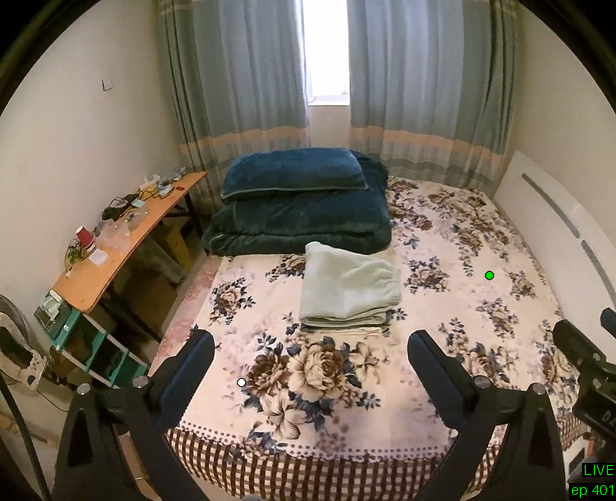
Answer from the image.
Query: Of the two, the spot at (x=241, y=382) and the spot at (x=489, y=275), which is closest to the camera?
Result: The spot at (x=241, y=382) and the spot at (x=489, y=275) differ in depth, and the closer of them is the spot at (x=241, y=382).
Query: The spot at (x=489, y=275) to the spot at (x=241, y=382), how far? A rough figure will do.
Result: The 3D distance between the spot at (x=489, y=275) and the spot at (x=241, y=382) comes to 109 cm.
